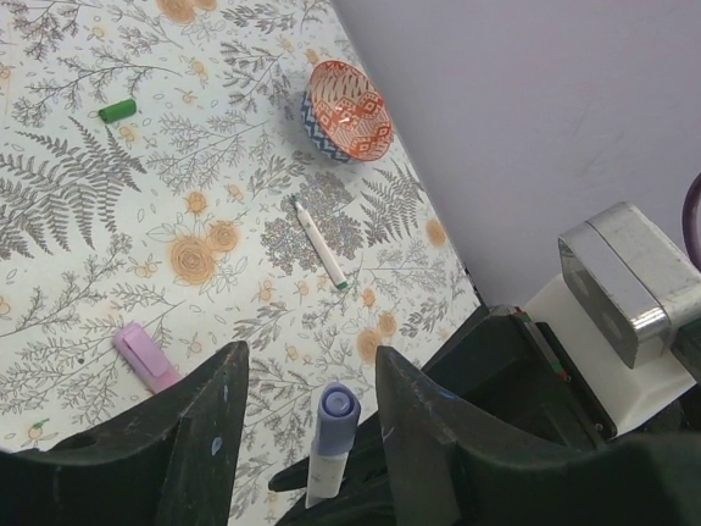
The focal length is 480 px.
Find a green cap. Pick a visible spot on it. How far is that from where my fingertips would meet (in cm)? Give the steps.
Where the fingertips would meet: pixel (310, 355), depth ≈ 14.9 cm
Green cap: pixel (118, 110), depth ≈ 40.2 cm
Ahead = object depth - fingertip depth = 40.2 - 14.9 = 25.3 cm
Right of the fingertips ≈ -16.4 cm
Down from the fingertips ≈ -17.6 cm
Distance = √(ahead² + right² + down²) = √(25.3² + (-16.4)² + (-17.6)²) = 34.9 cm
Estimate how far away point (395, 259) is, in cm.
59.3
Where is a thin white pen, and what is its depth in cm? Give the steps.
Location: (320, 244)
Opposite edges: (293, 197), (343, 287)
Size in pixels = √((343 - 293)² + (287 - 197)²) = 103 px
Actual size ≈ 10.9 cm
Depth = focal length × actual size / size in pixels = 480 × 10.9 / 103 = 50.8 cm
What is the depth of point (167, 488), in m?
0.072
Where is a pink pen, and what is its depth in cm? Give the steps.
Location: (144, 356)
Opposite edges: (133, 368), (159, 348)
Size in pixels = √((159 - 133)² + (368 - 348)²) = 33 px
Actual size ≈ 2.4 cm
Depth = focal length × actual size / size in pixels = 480 × 2.4 / 33 = 34.9 cm
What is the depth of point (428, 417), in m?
0.087
